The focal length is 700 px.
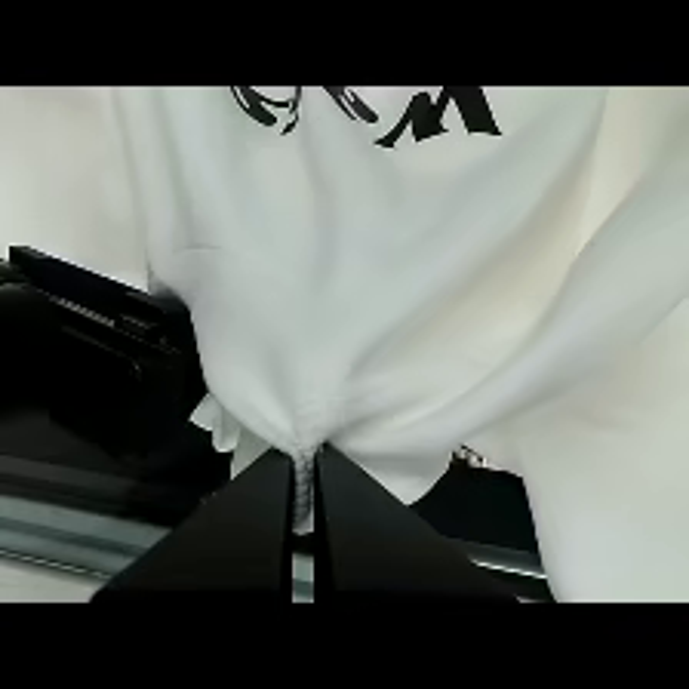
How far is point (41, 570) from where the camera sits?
0.48m

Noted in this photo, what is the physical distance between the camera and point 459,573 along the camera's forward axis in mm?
147

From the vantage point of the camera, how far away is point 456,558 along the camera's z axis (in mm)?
154

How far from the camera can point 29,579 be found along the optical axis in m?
0.48
